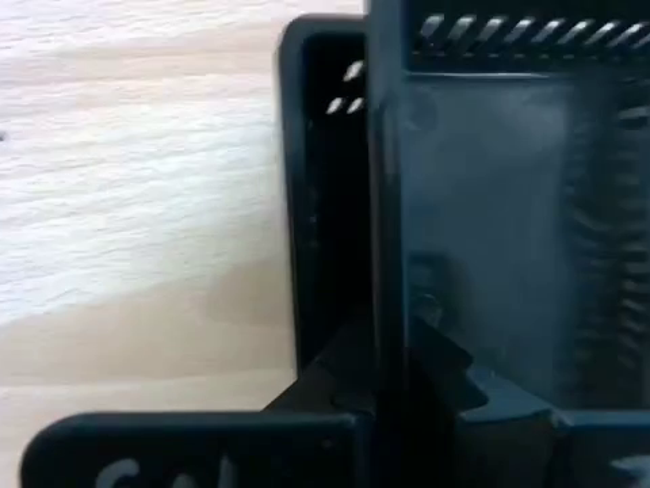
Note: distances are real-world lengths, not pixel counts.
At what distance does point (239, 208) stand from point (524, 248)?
0.362 feet

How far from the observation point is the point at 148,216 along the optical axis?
0.164 metres

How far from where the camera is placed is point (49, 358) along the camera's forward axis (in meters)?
0.159

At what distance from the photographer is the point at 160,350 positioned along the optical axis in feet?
0.550

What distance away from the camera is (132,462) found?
1.45 inches

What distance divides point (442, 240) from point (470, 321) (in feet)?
0.109

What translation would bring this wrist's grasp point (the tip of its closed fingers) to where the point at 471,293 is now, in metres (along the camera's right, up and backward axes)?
(0.042, 0.002, -0.055)

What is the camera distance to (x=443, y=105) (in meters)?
0.156

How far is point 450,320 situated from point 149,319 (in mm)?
113

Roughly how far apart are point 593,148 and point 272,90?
0.408 ft

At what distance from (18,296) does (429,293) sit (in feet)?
0.481

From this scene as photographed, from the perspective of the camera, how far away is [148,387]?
0.550 ft

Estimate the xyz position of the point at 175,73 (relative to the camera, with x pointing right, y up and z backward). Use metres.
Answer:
(-0.055, 0.062, -0.162)

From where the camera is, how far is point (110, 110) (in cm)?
15.9

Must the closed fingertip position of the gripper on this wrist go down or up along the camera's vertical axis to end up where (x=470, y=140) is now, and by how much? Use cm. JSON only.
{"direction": "up", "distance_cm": 5.8}

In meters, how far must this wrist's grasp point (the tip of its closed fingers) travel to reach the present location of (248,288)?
0.076

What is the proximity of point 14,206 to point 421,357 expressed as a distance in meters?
0.151

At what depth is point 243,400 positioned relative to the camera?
17.3 cm

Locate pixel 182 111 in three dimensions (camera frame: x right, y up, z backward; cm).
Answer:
(-5.3, 4.9, -16.4)

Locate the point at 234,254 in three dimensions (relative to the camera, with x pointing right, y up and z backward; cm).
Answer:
(-3.4, -0.4, -17.0)

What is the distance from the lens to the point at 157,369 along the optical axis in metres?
0.168

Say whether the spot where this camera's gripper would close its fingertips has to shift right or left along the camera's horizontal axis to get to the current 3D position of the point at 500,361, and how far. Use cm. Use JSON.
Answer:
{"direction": "right", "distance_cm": 5.4}
